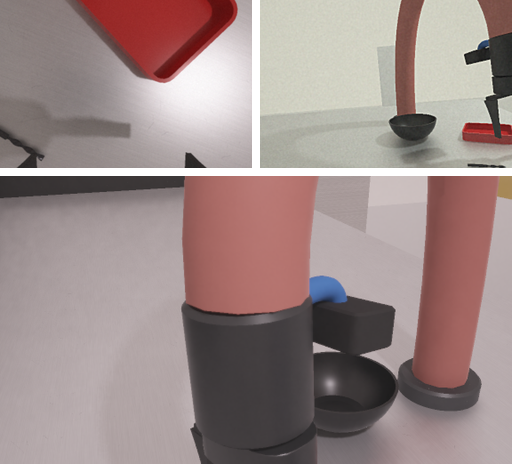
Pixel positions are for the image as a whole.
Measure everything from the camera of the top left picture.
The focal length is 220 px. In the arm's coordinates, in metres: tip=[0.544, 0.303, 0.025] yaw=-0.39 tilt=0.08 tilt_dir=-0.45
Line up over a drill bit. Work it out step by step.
Drill bit: at (6, 136)
Spot straight below the gripper: (106, 134)
Gap right in the image ~ -0.078 m
Gap up in the image ~ 0.003 m
Image right, in the arm's axes = (cos(yaw), sin(yaw)) = (cos(-0.39), sin(-0.39)) = (0.925, -0.380)
Image up, in the arm's axes = (-sin(yaw), cos(yaw)) = (0.380, 0.925)
Move = gap right * image right + gap up * image up = -0.078 * (0.925, -0.380) + 0.003 * (0.380, 0.925) = (-0.071, 0.032) m
Goal = tip + move = (0.544, 0.303) + (-0.071, 0.032) = (0.473, 0.335) m
Length of the move = sqrt((-0.071)**2 + 0.032**2) = 0.078 m
Already lined up (within 0.02 m)? 0.078 >= 0.02, so no
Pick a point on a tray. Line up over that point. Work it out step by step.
Tray: at (153, 6)
Spot straight below the gripper: (106, 134)
Gap right in the image ~ 0.037 m
Gap up in the image ~ 0.102 m
Image right, in the arm's axes = (cos(yaw), sin(yaw)) = (cos(-0.39), sin(-0.39)) = (0.925, -0.380)
Image up, in the arm's axes = (-sin(yaw), cos(yaw)) = (0.380, 0.925)
Move = gap right * image right + gap up * image up = 0.037 * (0.925, -0.380) + 0.102 * (0.380, 0.925) = (0.073, 0.080) m
Goal = tip + move = (0.544, 0.303) + (0.073, 0.080) = (0.617, 0.383) m
Length of the move = sqrt(0.073**2 + 0.080**2) = 0.108 m
Already lined up (within 0.02 m)? 0.108 >= 0.02, so no
